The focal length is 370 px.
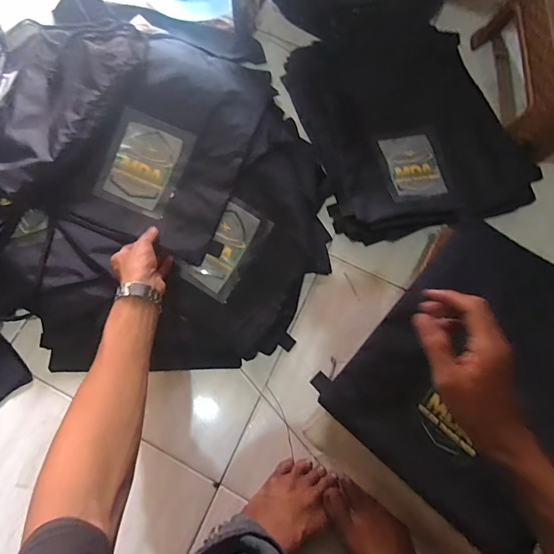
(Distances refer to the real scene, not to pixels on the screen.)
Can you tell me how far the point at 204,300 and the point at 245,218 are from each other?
0.146 m

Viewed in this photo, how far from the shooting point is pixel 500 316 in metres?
0.647

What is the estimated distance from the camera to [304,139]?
69.6cm

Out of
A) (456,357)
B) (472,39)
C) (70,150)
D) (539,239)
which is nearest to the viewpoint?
(456,357)

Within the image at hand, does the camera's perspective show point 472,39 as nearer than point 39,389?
No

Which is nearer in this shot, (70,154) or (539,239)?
(70,154)

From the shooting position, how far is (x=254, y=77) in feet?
2.172

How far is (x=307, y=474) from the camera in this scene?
560mm

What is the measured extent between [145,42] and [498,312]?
74.5cm

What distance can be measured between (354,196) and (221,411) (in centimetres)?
41.3

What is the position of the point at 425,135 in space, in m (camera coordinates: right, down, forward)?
(0.275, -0.267, 0.694)

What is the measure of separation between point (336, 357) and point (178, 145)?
0.428 m

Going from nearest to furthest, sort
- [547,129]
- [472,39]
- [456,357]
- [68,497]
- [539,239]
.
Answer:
[68,497]
[456,357]
[547,129]
[539,239]
[472,39]

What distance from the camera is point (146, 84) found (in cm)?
56.6

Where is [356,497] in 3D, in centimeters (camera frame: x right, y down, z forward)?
(10.6, 29.8, 54.1)

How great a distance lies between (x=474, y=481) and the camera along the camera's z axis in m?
0.498

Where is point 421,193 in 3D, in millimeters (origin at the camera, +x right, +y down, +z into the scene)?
(253, -150, 664)

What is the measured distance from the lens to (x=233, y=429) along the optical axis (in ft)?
1.920

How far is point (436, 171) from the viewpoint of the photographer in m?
0.681

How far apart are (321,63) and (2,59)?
0.580 meters

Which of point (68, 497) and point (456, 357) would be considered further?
point (456, 357)

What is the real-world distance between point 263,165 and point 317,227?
0.143 metres

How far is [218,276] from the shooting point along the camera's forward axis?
0.581 m
